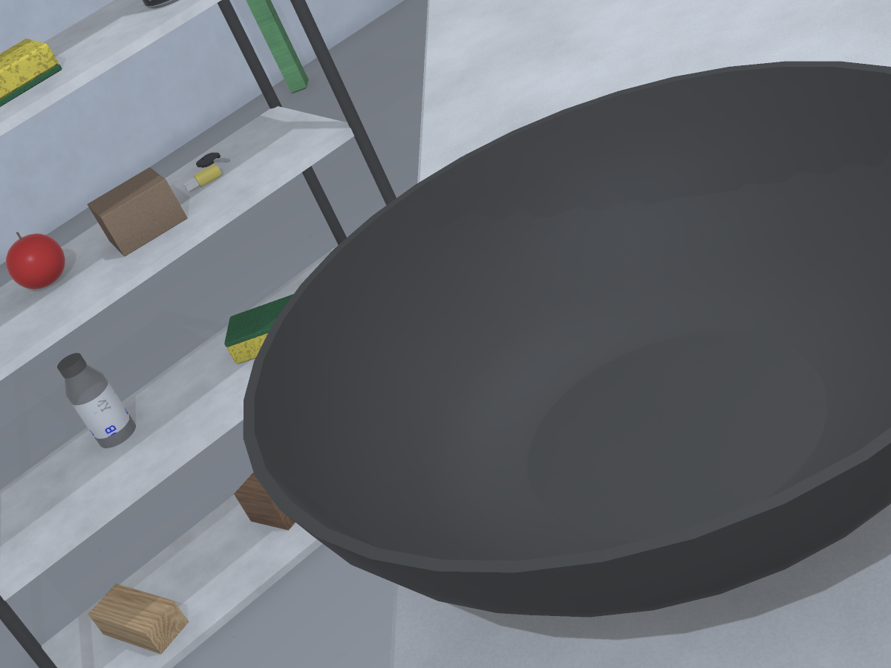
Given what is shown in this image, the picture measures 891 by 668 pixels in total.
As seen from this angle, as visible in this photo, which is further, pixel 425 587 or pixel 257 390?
pixel 257 390

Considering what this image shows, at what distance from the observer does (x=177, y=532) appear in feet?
5.78

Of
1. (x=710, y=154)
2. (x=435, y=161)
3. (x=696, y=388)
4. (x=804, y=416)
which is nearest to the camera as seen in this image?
(x=804, y=416)

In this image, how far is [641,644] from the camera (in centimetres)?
29.6

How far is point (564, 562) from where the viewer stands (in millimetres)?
244

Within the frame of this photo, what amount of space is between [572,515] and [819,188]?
0.387 feet

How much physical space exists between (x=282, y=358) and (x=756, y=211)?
14.2cm

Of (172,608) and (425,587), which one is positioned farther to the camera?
(172,608)

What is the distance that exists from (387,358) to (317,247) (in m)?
1.93

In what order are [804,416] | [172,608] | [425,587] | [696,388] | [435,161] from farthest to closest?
[172,608]
[435,161]
[696,388]
[804,416]
[425,587]

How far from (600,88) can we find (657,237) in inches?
6.32

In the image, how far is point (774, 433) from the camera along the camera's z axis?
0.33 m

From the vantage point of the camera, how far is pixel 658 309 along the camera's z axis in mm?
388

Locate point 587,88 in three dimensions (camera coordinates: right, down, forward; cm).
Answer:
(5.8, -10.0, 54.4)

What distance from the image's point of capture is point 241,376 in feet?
5.17

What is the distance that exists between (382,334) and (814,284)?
12.1cm

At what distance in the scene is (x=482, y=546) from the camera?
1.076 ft

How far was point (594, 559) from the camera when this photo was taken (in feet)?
0.80

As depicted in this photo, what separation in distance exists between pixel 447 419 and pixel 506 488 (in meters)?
0.03

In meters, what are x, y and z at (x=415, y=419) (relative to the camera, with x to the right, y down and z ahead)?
(-0.008, 0.024, 0.370)

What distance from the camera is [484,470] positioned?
0.36m

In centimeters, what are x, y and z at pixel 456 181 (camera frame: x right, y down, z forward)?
(0.3, -4.6, 40.0)
